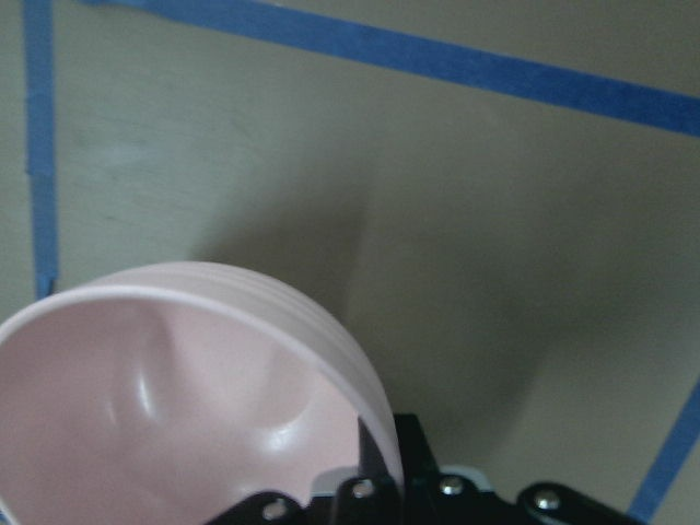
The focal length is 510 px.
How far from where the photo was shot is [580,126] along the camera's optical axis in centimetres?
14.5

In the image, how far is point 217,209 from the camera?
171 millimetres

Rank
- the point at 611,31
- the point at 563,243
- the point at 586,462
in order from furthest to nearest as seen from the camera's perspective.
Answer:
the point at 586,462 > the point at 563,243 > the point at 611,31

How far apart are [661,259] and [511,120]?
0.06 m

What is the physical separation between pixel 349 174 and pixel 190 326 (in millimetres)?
79

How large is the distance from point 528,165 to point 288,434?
12.6 cm

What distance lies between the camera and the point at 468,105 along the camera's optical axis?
0.485 ft

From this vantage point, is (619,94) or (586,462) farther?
(586,462)

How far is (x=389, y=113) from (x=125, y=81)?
0.08 meters

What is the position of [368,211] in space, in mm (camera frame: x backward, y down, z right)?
(-163, -17, 5)

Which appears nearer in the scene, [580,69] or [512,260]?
[580,69]

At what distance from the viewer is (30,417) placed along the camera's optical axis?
151 mm

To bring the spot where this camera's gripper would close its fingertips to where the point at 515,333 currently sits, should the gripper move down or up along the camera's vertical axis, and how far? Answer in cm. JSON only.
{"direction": "up", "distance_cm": 3.5}

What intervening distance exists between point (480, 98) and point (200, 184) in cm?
9.2

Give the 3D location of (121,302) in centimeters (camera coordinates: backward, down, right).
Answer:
(-16.2, 1.2, -7.3)

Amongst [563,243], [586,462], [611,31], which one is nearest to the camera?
[611,31]

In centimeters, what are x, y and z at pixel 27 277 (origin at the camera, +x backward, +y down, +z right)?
(-19.2, 0.5, -12.2)

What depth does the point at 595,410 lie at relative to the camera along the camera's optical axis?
177 mm

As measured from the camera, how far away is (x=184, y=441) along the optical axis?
0.19 metres

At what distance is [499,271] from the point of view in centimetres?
16.4

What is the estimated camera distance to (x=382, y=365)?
0.596 feet

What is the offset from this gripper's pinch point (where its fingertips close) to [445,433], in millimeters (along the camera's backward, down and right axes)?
(-28, 5, 23)

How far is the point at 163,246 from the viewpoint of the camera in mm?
179

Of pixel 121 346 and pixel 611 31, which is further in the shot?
pixel 121 346

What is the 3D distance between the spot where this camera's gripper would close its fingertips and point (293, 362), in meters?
0.04

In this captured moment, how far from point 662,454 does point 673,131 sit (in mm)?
113

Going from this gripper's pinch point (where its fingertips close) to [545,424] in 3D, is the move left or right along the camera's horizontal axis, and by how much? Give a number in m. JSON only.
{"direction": "right", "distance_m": 0.057}
